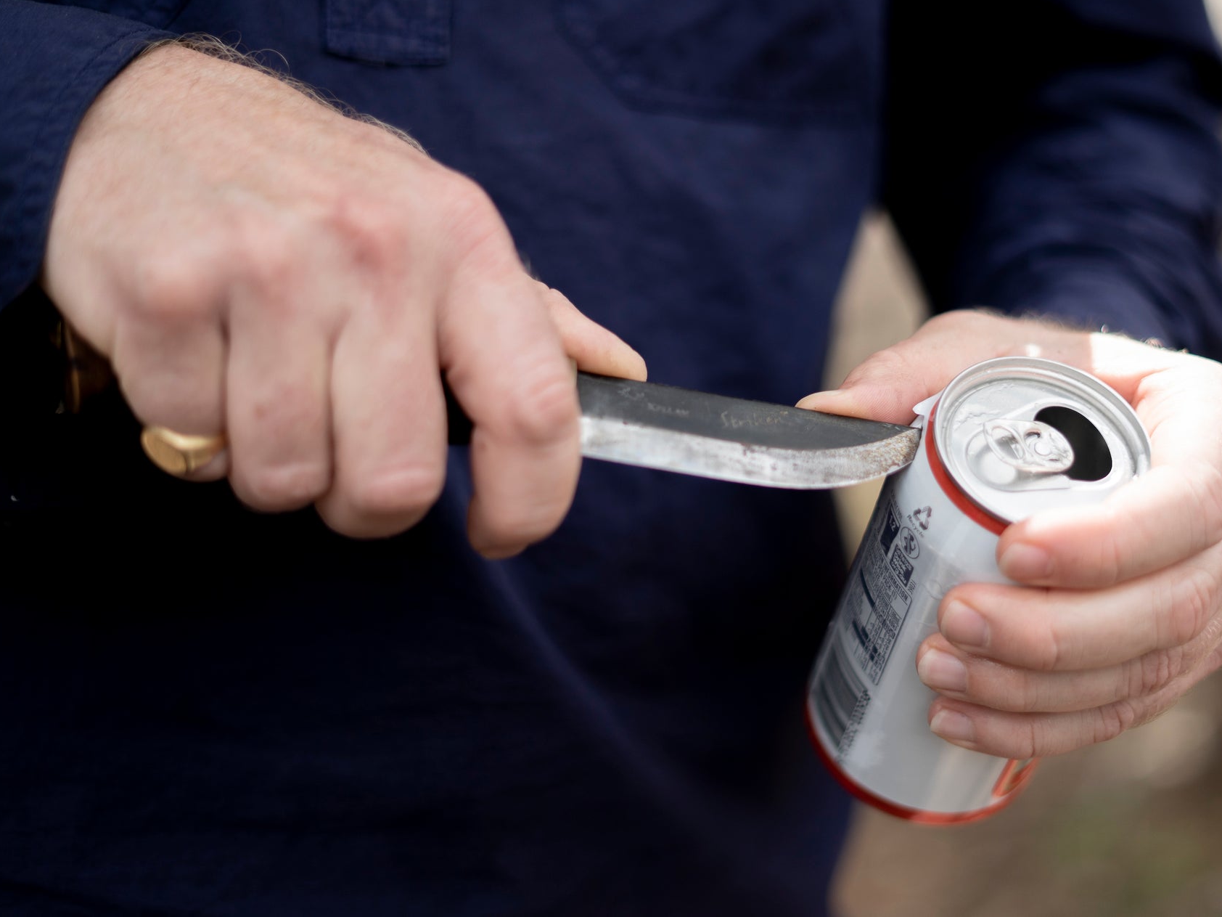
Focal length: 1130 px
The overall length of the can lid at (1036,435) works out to 0.054 metres.
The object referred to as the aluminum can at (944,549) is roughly 0.120 metres long.
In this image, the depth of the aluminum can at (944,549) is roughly 0.264 metres.
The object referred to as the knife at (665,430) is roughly 0.187 metres long.
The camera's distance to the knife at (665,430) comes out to 0.244 metres.
